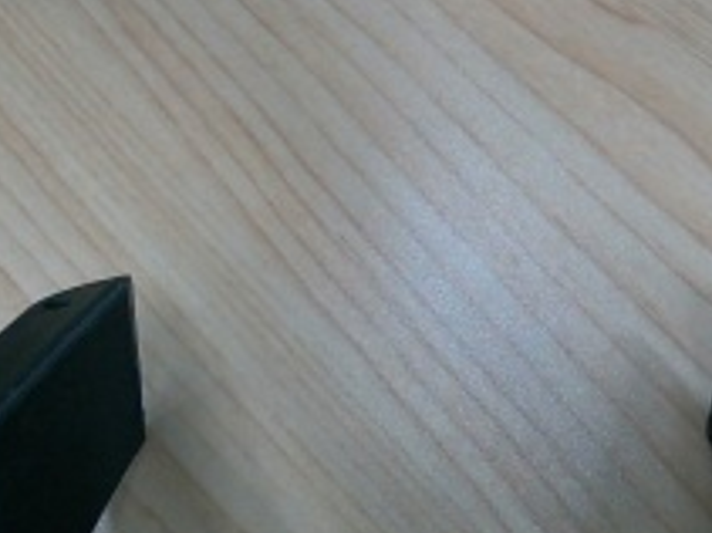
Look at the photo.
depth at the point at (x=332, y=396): 4 in
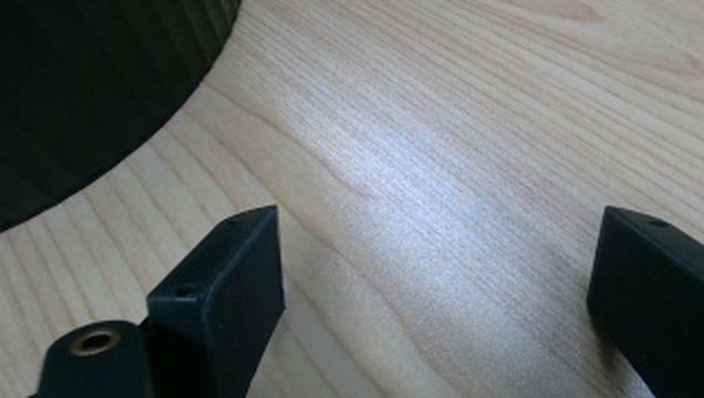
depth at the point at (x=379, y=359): 4 in
